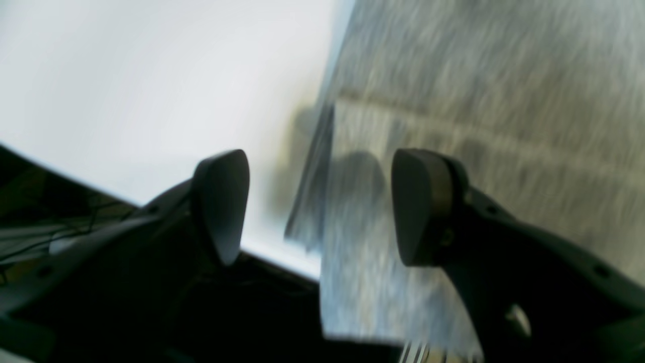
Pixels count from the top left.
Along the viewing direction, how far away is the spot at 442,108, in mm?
Looks like 136 mm.
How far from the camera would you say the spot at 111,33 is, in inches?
The camera is 6.4 in from the spot at 111,33.
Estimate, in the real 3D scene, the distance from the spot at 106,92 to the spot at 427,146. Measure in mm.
About 187 mm, straight-line.
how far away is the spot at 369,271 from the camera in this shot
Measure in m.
0.135 m from the camera.
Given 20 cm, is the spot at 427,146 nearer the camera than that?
yes
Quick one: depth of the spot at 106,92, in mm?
About 162 mm.
